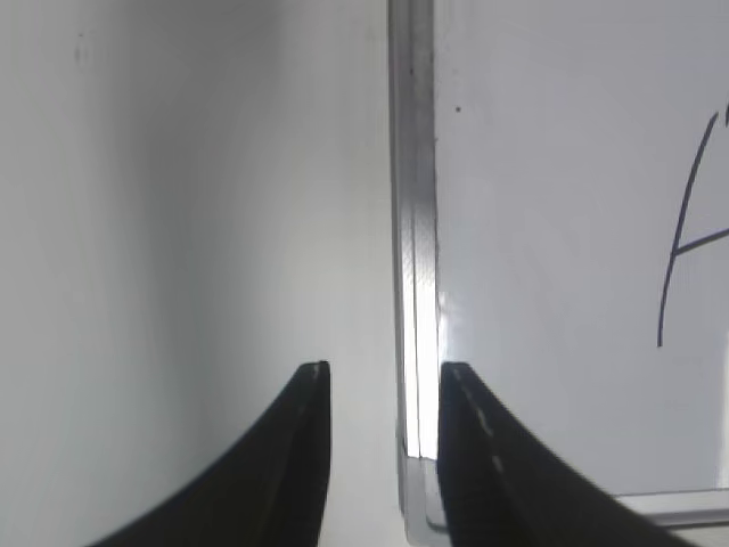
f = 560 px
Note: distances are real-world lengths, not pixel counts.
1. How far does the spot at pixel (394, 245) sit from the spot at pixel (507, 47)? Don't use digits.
Four inches.
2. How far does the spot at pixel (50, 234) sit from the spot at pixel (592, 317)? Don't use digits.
Ten inches.
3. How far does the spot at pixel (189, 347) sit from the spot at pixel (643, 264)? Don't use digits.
Nine inches.
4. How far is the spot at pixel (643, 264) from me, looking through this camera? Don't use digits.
Eleven inches.
